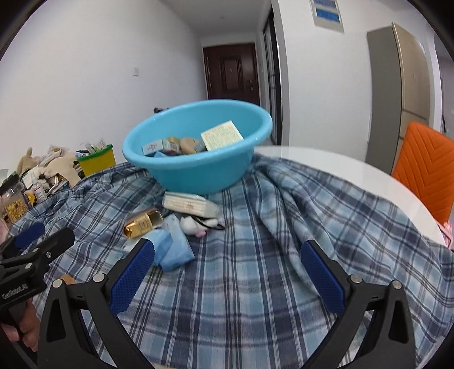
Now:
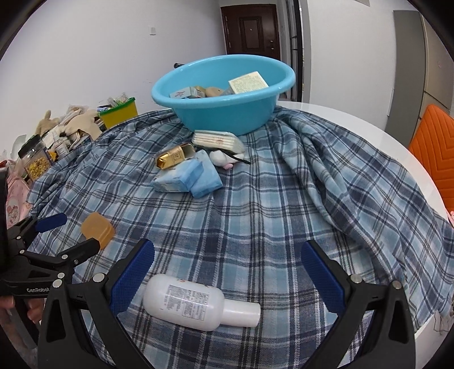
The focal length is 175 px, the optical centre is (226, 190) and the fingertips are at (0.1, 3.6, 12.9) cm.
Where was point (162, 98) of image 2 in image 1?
[132, 156]
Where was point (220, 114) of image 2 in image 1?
[191, 174]
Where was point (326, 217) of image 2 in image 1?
[311, 288]
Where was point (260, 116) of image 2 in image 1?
[235, 171]
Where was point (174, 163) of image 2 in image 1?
[141, 232]
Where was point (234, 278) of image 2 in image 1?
[209, 359]
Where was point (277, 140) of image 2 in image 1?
[255, 197]
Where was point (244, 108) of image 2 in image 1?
[216, 166]
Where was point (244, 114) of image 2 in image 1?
[217, 172]
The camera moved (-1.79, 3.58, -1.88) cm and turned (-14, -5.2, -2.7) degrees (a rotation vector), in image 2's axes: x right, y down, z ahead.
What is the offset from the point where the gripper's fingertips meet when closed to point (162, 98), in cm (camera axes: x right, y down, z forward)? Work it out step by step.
Match in image 1: (132, 156)
Lens distortion: too large to triangulate
Depth by eye ≈ 25.9 cm
Right of the camera ≈ -11.0 cm
Down from the camera ≈ -15.9 cm
Offset = (right, down, depth) − fingertips = (-11.0, -15.9, 25.9) − (0.1, 3.6, 12.9) = (-11.1, -19.5, 13.0) cm
Is that point where the fingertips would close? no
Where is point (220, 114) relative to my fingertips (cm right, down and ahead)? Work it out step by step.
Match in image 1: (191, 174)
Lens distortion: too large to triangulate
Depth by eye ≈ 27.2 cm
Right of the camera ≈ -0.9 cm
Down from the camera ≈ -12.7 cm
Offset = (right, down, depth) − fingertips = (-0.9, -12.7, 27.2) − (0.1, 3.6, 12.9) = (-1.0, -16.3, 14.3) cm
Is that point where the fingertips would close? no
